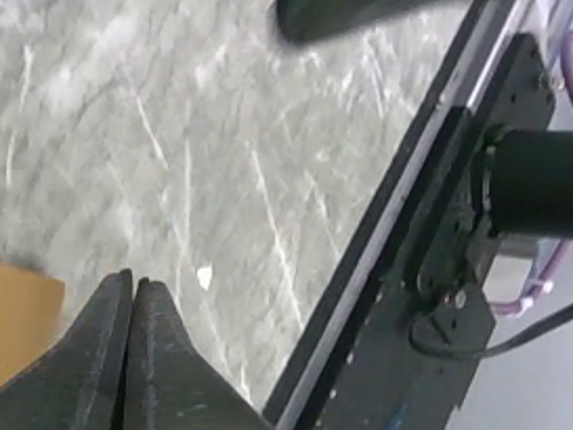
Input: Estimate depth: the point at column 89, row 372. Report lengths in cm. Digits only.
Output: 9.6
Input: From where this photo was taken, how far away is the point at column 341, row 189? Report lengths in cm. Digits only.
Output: 40.7
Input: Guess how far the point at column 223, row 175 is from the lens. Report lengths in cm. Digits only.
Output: 33.9
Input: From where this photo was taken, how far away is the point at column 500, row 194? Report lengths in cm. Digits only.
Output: 49.0
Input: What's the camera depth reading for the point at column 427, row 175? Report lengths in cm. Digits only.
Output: 47.1
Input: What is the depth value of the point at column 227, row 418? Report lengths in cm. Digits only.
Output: 8.5
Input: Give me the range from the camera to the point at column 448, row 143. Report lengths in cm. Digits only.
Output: 48.2
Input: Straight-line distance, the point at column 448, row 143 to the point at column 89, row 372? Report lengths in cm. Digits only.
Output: 40.7
